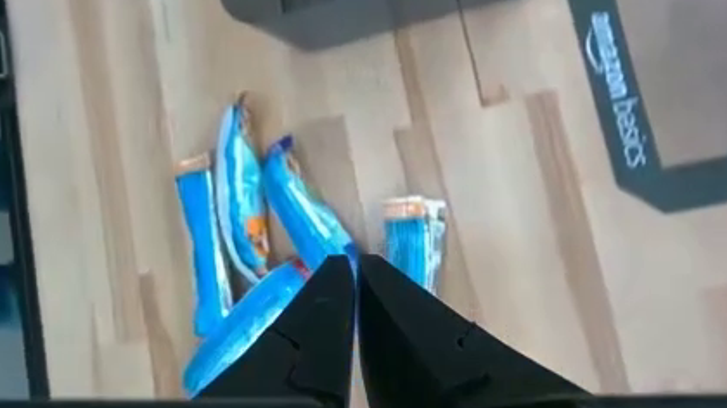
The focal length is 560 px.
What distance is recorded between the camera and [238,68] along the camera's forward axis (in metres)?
0.397

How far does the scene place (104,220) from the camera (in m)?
0.417

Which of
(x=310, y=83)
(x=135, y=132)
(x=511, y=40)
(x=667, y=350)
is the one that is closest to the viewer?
(x=667, y=350)

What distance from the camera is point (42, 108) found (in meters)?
0.436

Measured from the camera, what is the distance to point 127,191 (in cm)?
41.3

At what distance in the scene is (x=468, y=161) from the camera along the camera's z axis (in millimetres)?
357

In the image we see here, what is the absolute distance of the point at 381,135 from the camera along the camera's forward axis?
370mm

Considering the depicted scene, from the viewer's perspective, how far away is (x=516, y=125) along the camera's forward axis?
1.152 feet

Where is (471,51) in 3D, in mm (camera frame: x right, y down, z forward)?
(67, -97, 360)

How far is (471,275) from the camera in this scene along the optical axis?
1.157 feet

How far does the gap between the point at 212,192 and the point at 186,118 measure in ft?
0.223

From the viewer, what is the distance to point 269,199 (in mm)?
372

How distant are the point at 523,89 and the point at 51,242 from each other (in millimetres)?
368

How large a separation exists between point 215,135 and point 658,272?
0.291 meters

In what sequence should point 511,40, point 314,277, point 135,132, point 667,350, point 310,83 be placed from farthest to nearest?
point 135,132
point 310,83
point 511,40
point 667,350
point 314,277

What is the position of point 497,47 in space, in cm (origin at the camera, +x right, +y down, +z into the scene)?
(8.2, -9.7, 35.6)

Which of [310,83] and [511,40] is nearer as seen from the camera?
[511,40]

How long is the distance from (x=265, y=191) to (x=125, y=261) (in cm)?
13.1

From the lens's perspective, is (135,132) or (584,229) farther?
(135,132)

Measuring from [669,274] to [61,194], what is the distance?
42.2 centimetres

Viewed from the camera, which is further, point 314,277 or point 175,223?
point 175,223

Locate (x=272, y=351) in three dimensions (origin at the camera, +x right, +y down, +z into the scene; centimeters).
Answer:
(-1.1, 1.8, 6.8)

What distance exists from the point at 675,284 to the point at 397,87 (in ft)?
0.644
